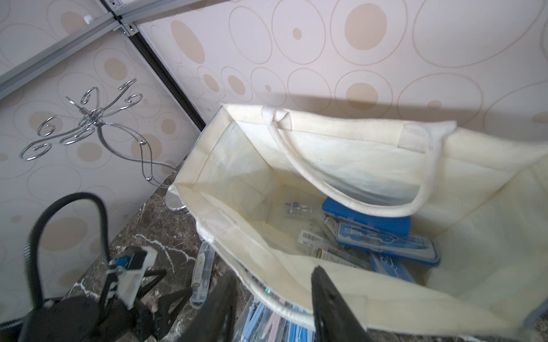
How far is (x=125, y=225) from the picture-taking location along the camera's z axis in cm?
72.0

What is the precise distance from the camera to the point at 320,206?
0.448 metres

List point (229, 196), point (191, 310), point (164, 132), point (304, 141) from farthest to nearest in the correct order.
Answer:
1. point (164, 132)
2. point (191, 310)
3. point (229, 196)
4. point (304, 141)

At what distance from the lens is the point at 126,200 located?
69.8 centimetres

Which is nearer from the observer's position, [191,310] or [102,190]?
[191,310]

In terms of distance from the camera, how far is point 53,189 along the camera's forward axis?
1.778 feet

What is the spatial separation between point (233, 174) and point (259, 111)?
12.9cm

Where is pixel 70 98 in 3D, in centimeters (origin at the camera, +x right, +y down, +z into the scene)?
(-55.4, -18.2, 52.4)

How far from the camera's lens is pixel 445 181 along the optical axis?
0.212 m

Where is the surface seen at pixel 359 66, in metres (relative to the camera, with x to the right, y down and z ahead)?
(0.144, -0.160, 0.318)

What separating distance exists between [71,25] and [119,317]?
65.1 centimetres

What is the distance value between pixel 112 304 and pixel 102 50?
0.616m

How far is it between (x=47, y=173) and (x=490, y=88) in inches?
37.49

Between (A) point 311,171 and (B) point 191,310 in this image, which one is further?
(B) point 191,310

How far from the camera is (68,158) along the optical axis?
551mm

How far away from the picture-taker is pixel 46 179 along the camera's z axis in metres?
0.526

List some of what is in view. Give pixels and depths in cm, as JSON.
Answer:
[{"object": "open canvas bag", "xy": [231, 166], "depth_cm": 34.6}]

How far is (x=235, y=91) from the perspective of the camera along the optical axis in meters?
0.559
